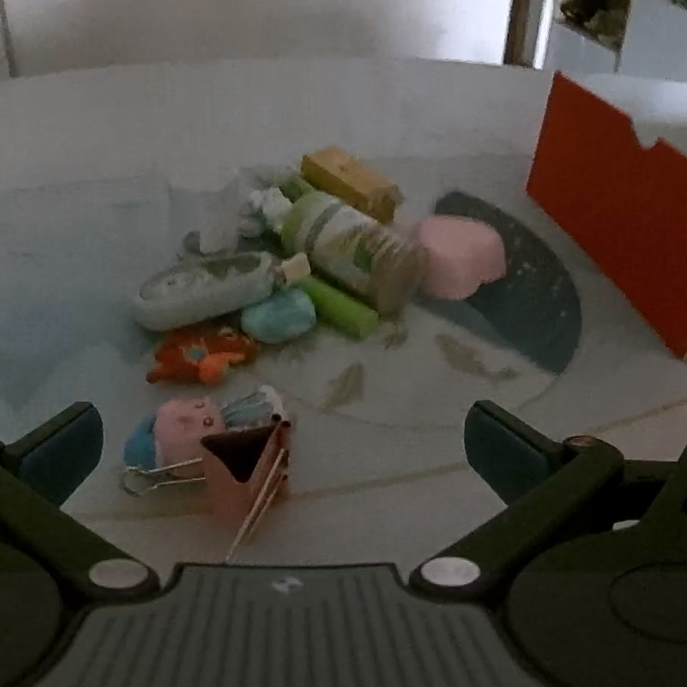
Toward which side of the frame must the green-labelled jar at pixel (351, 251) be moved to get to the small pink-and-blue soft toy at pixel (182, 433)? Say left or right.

left

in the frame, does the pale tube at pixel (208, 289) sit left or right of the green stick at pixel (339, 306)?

left

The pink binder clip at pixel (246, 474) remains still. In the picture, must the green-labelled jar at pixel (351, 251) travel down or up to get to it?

down

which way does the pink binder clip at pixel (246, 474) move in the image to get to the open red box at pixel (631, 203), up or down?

up

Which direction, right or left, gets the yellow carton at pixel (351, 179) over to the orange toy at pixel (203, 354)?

left

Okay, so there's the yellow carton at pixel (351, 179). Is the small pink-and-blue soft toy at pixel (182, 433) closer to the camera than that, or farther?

closer

